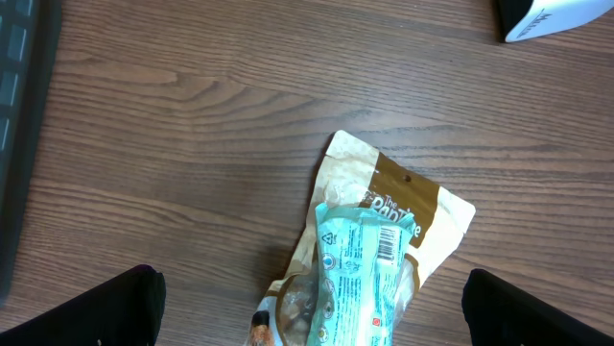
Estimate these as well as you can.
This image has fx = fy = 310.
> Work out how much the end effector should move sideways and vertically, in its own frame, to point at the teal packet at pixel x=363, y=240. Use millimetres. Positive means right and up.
(43, -82)
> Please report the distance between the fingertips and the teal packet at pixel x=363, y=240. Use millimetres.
156
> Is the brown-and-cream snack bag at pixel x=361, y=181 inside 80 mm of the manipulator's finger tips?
no
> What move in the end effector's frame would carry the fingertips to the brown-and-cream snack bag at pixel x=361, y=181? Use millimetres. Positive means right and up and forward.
(45, -48, 162)
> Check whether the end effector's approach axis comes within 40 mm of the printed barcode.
no
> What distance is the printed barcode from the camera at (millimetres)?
245
